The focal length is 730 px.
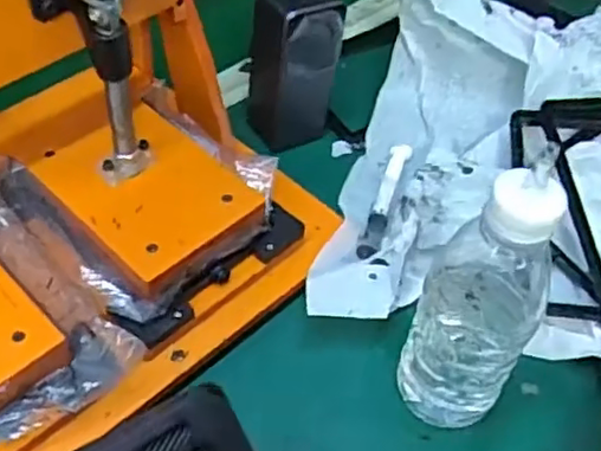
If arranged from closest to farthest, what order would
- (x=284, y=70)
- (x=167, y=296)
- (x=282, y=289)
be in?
(x=167, y=296) → (x=282, y=289) → (x=284, y=70)

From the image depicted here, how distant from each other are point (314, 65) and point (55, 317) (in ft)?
0.879

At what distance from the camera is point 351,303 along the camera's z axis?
0.473 meters

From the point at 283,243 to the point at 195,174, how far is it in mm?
77

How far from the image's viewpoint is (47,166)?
1.607ft

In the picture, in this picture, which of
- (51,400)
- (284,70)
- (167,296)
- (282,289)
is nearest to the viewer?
(51,400)

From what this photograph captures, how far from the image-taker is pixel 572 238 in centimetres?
52.3

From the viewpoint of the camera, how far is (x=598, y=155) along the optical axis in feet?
1.797

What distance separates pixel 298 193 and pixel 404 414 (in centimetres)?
18.0

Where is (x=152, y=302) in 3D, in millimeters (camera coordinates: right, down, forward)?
(-92, 48, 445)

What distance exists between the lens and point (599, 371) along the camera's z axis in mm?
481

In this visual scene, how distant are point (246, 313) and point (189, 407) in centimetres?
19.0

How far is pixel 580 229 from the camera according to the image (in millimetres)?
510

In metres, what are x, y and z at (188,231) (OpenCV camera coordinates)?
(-0.072, 0.004, 0.466)

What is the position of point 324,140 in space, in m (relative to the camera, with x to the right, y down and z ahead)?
(0.020, -0.072, 0.620)

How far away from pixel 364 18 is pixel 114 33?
37.9 centimetres

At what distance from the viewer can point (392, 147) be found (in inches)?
23.99

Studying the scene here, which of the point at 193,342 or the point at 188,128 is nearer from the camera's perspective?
the point at 193,342

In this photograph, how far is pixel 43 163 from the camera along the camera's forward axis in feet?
1.609

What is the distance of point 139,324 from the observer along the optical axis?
44.5 cm

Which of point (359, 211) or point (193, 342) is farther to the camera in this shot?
point (359, 211)

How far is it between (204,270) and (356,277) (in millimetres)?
100

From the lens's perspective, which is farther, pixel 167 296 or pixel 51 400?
pixel 167 296
